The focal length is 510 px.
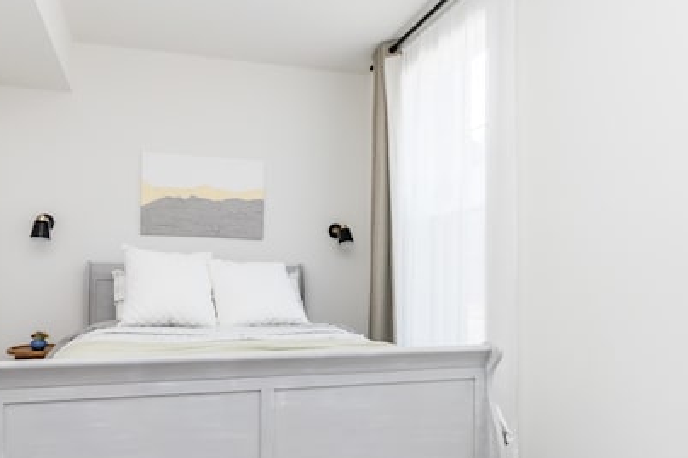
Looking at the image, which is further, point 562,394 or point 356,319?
point 356,319

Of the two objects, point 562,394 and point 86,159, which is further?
point 86,159

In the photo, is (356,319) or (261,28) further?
(356,319)

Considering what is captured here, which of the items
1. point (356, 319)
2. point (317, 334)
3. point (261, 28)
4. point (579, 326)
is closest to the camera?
point (579, 326)

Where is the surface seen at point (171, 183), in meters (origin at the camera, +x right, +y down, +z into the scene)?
(-1.20, -0.31, 3.39)

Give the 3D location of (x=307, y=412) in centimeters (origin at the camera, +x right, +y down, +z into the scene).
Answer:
(-11, 54, 144)

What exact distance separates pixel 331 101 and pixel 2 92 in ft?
7.37

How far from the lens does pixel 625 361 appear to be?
192 centimetres

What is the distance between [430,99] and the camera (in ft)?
10.3

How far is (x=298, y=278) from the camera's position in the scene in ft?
11.7

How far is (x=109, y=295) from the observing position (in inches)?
122

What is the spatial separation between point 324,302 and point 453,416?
2167 millimetres

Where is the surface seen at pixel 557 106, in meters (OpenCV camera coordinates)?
(0.86, -0.50, 2.30)

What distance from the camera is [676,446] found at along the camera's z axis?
1724 mm

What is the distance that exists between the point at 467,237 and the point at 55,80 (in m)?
2.65

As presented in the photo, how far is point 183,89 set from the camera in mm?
3497

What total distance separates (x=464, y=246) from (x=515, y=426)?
91cm

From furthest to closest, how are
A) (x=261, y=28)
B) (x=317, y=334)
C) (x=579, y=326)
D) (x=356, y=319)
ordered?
(x=356, y=319)
(x=261, y=28)
(x=317, y=334)
(x=579, y=326)

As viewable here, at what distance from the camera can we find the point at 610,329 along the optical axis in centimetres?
199

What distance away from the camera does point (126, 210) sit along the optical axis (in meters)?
3.29

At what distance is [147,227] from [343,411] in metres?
2.33

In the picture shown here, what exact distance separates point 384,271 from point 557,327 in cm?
135

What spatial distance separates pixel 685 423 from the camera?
1.71m
